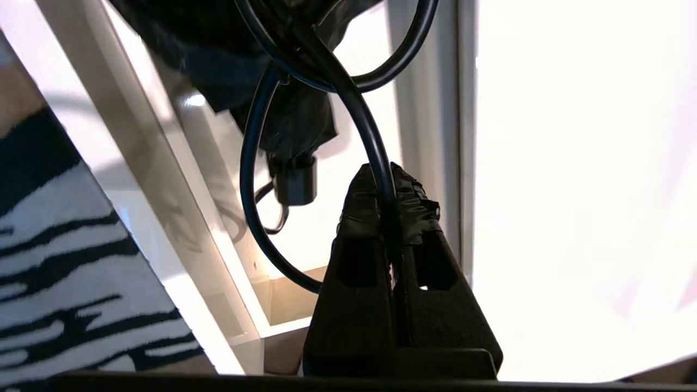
how far away is the surface at (x=629, y=123) from the camera in this shot
In cm, please. A rough figure will do.

21 cm.

nearer the camera? the surface at (x=300, y=155) or the surface at (x=54, y=186)

The surface at (x=300, y=155).

Taking the surface at (x=115, y=175) as the closer one, how much farther is the surface at (x=308, y=104) in cm? A rough figure will do.

6 cm.

Compare the surface at (x=651, y=124) with the surface at (x=610, y=306): which one is closer to the camera?

The surface at (x=651, y=124).

Please determine how far apart the surface at (x=308, y=104) and the surface at (x=629, y=123) are. In cm, please. A rough figure will do.

20 cm.

